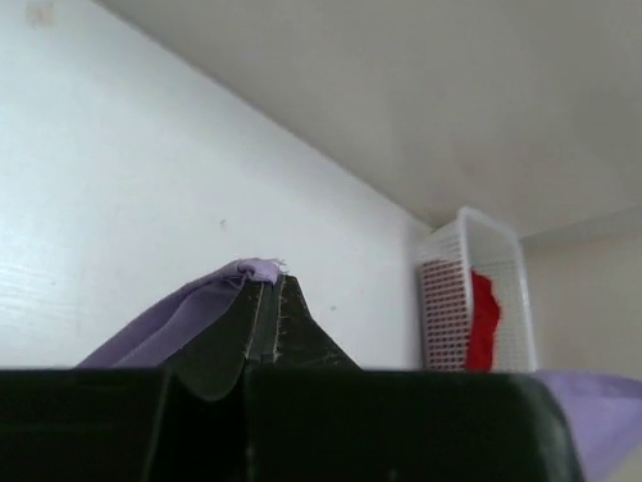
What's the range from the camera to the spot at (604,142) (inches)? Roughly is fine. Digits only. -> 27
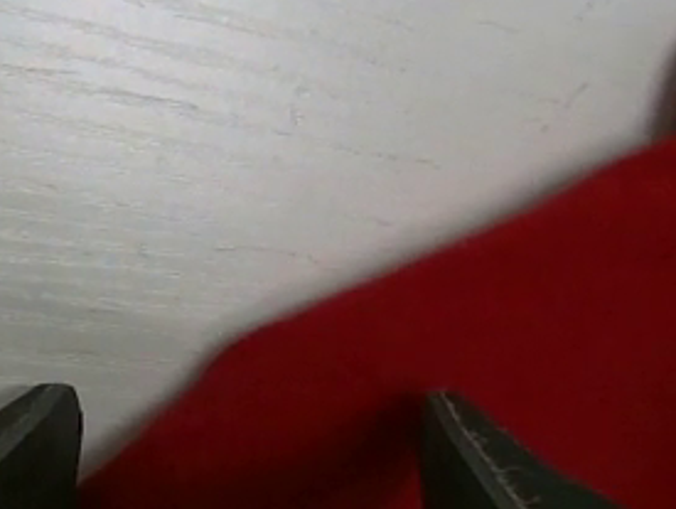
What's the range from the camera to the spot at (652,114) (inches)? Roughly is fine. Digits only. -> 8
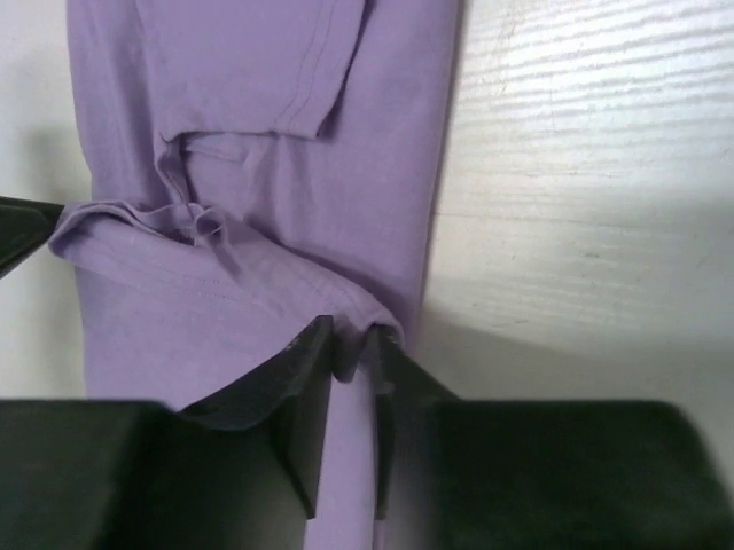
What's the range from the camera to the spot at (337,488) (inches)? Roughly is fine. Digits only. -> 8
